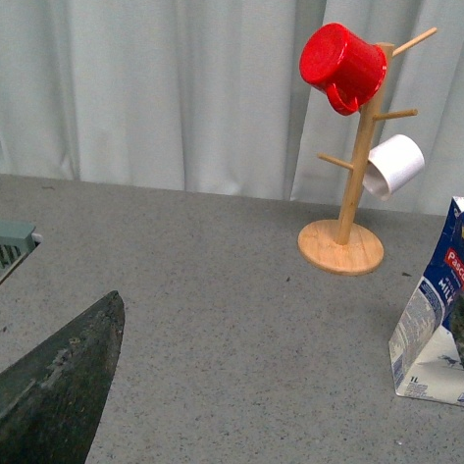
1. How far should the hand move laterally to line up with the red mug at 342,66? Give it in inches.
Estimate: 3.4 inches right.
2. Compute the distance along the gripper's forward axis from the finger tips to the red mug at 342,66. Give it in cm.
35.3 centimetres from the fingertips.
